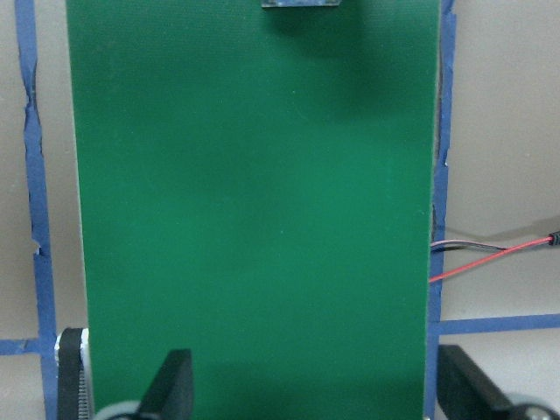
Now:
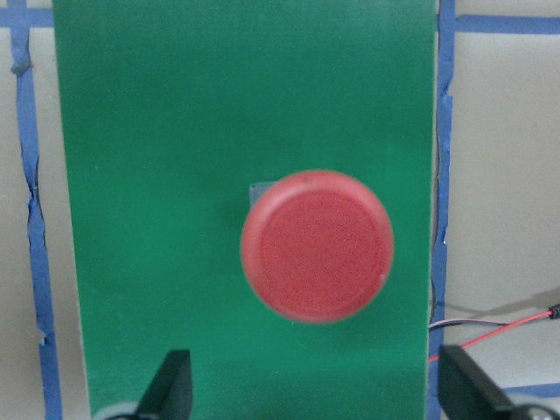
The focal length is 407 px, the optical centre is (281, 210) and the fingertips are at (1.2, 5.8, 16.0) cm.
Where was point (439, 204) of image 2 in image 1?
[441, 125]
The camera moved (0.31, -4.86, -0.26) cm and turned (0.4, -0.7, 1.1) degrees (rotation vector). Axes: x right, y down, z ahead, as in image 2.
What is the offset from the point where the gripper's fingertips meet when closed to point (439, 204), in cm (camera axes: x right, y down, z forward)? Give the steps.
Match in image 1: (441, 125)
Lens distortion: small
Without the rotation = (441, 125) rotated by (-0.4, 0.7, -1.1) degrees = (445, 124)
Disparity in y = 124 - 204 = -80 px
Pixels from centre = 124 - 210 = -86 px
Depth = (focal length * move down - pixels from centre * move ahead) / disparity = (407 * (-4.86) - (-86) * (-0.26)) / (-80) = (-1978.02 - 22.36) / (-80) = -2000.38 / (-80) = 25.0 cm
Right of the camera = (x - centre x) * depth / focal length = (439 - 281) * 25.0 / 407 = 9.7 cm
Down from the camera = (y - centre y) * depth / focal length = (204 - 210) * 25.0 / 407 = -0.4 cm
From the fingertips = (right, down, depth) - fingertips = (9.7, -0.4, 25.0) - (1.2, 5.8, 16.0) = (8.5, -6.2, 9.0) cm
Between the fingers? no
